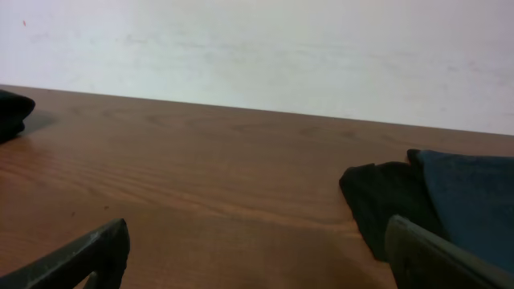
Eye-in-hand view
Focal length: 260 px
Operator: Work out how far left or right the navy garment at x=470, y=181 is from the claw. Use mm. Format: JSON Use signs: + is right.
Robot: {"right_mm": 296}
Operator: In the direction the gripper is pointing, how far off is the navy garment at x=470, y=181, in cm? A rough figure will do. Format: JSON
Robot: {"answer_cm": 23}
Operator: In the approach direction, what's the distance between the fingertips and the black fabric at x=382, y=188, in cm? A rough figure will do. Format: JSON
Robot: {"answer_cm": 22}
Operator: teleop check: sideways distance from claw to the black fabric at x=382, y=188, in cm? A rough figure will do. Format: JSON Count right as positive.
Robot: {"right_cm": 17}
